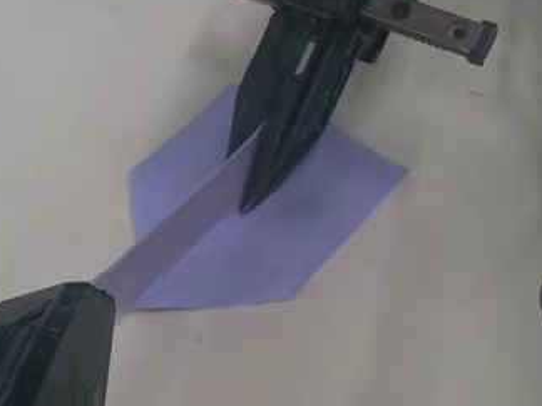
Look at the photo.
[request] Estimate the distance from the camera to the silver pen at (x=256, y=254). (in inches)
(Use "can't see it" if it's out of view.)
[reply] can't see it
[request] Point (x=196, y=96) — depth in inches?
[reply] It's about 11.1 in away.
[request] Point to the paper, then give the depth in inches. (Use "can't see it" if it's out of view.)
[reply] (x=286, y=221), 9.4 in
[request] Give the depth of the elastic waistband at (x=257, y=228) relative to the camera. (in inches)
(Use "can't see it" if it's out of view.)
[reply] can't see it
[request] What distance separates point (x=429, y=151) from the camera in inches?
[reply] Looks like 10.4 in.
